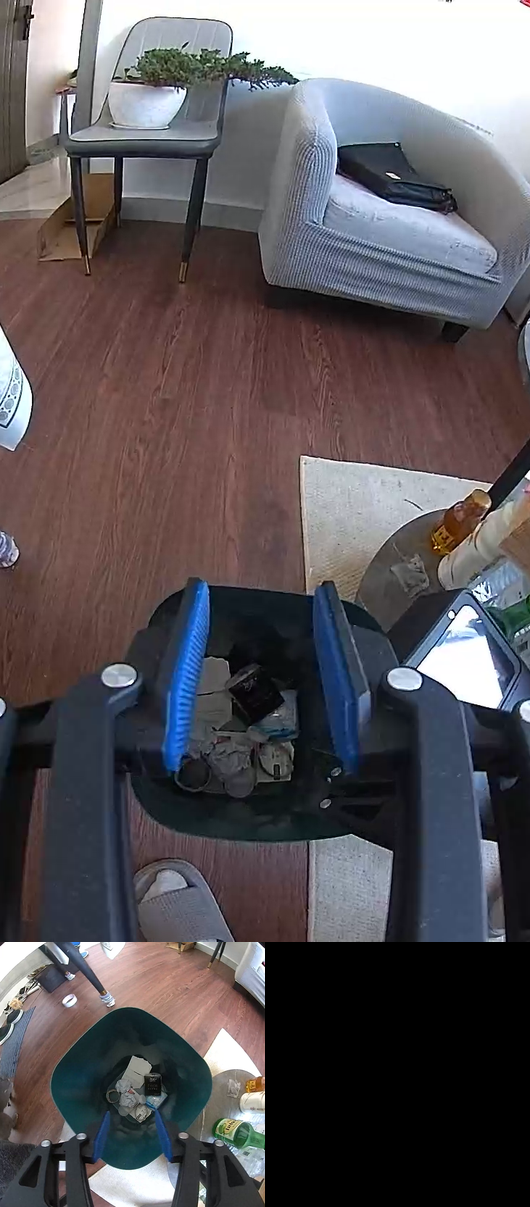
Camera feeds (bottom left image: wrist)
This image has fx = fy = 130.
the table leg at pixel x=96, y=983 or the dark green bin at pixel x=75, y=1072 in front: the dark green bin
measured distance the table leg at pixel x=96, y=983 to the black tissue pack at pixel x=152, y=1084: 45.3 cm
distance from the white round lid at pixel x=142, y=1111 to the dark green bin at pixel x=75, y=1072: 26.9 cm
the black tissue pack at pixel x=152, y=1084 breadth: 5.4 cm
